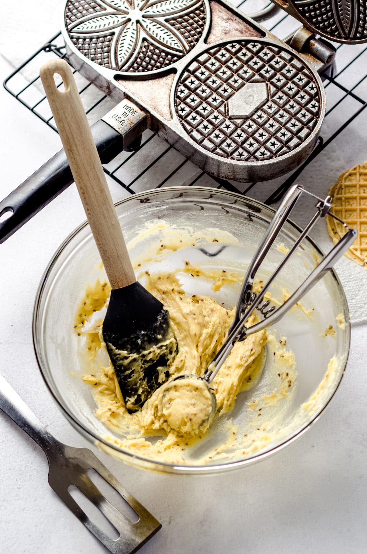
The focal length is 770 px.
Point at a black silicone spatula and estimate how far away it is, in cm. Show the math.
Position in the image: (128, 297)
Edge pixels: (56, 59), (148, 397)
Size in the image = sqrt((148 - 56)^2 + (397 - 59)^2) = 350 px
Physical size ≈ 26.4 cm
Depth = focal length * physical size / size in the image = 770 * 26.4 / 350 = 58.1 cm
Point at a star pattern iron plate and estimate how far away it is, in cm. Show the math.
Position in the image: (270, 115)
Edge pixels: (174, 95), (320, 107)
Size in the image = sqrt((320 - 174)^2 + (107 - 95)^2) = 146 px
Physical size ≈ 12.4 cm
Depth = focal length * physical size / size in the image = 770 * 12.4 / 146 = 65.4 cm
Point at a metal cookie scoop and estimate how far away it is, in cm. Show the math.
Position in the image: (257, 299)
Edge pixels: (176, 429), (330, 197)
Size in the image = sqrt((330 - 176)^2 + (429 - 197)^2) = 278 px
Physical size ≈ 19.7 cm
Depth = focal length * physical size / size in the image = 770 * 19.7 / 278 = 54.6 cm
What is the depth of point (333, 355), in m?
0.583
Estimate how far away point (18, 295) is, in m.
0.687
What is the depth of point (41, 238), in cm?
70.1
